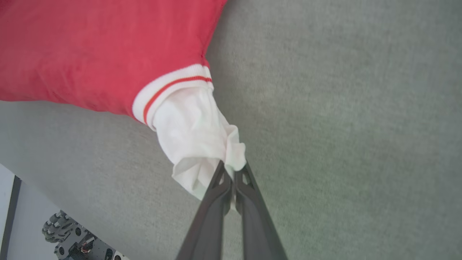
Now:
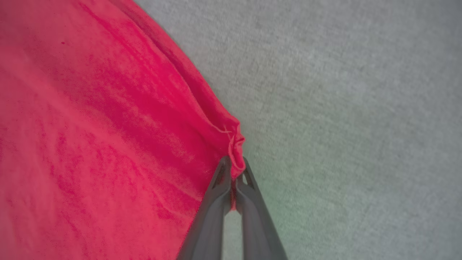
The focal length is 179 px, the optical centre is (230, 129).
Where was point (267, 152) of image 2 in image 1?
[286, 19]
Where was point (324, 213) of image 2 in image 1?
[346, 59]
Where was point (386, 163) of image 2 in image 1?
[391, 11]
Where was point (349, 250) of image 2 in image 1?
[381, 93]
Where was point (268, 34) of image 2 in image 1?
out of view
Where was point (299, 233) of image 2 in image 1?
[326, 81]
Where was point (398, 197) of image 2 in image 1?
[415, 37]
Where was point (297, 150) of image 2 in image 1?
[310, 13]
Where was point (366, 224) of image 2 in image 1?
[391, 65]
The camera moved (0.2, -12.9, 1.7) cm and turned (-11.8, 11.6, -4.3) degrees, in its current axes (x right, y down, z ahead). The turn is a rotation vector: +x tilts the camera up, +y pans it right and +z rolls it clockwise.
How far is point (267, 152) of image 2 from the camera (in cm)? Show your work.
Match in image 1: (286, 19)
Lens distortion: small
Corrected for the turn = (286, 19) rotated by (11.8, -11.6, 4.3) degrees = (264, -28)
Shift in y = -28 - 152 = -180 px
Pixels from centre = -28 - 129 = -157 px
Depth = (focal length * move down - pixels from centre * move ahead) / shift = (179 * (-12.9) - (-157) * 1.7) / (-180) = (-2309.1 - (-266.9)) / (-180) = -2042.2 / (-180) = 11.3 cm
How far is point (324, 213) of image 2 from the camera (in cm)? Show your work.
Match in image 1: (346, 59)
Lens distortion: small
Corrected for the turn = (346, 59) rotated by (11.8, -11.6, 4.3) degrees = (314, 31)
Shift in y = 31 - 213 = -182 px
Pixels from centre = 31 - 129 = -98 px
Depth = (focal length * move down - pixels from centre * move ahead) / shift = (179 * (-12.9) - (-98) * 1.7) / (-182) = (-2309.1 - (-166.6)) / (-182) = -2142.5 / (-182) = 11.8 cm
